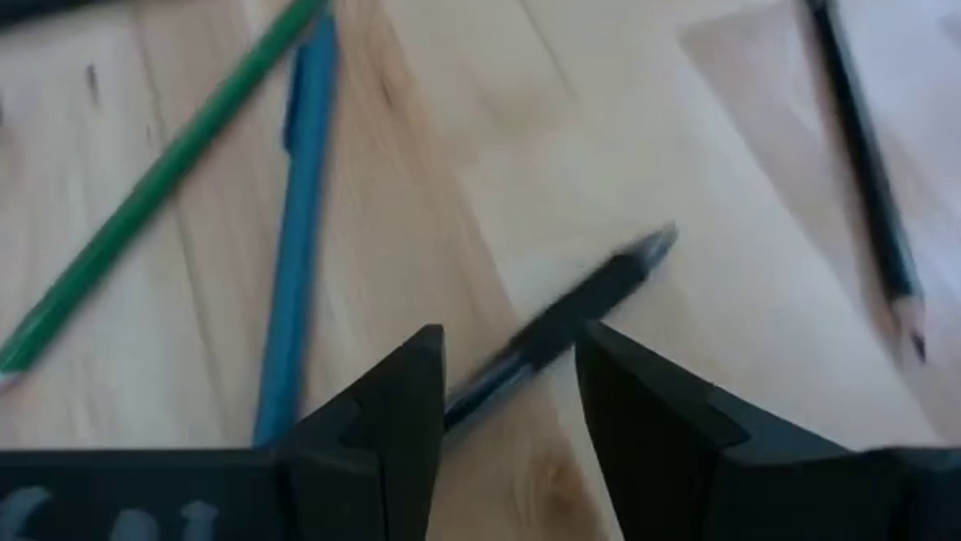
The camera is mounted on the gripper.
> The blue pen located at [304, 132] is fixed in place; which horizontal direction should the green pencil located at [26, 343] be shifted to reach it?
right
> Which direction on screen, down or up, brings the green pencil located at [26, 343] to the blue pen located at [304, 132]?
up
